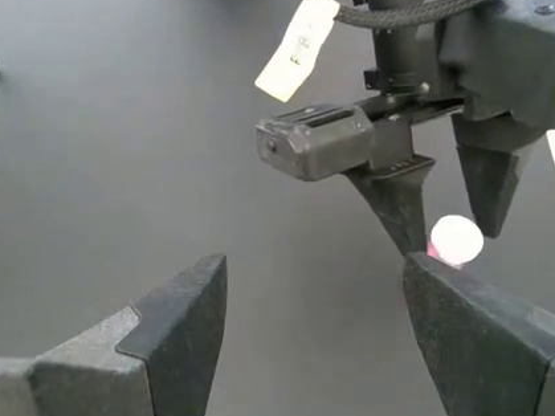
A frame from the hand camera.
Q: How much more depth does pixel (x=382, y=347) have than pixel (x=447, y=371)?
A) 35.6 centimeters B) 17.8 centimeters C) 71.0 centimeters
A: B
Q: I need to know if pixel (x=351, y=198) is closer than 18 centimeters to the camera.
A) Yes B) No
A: B
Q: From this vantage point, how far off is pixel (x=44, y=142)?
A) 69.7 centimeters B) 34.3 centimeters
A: B
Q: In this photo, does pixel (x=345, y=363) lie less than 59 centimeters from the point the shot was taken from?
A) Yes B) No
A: A
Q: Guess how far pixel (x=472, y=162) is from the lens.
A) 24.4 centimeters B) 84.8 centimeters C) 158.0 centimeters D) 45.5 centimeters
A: A
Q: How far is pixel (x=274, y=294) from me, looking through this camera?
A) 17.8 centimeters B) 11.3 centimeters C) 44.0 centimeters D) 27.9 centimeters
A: D
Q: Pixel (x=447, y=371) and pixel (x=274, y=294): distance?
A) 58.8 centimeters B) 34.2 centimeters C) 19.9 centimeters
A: C
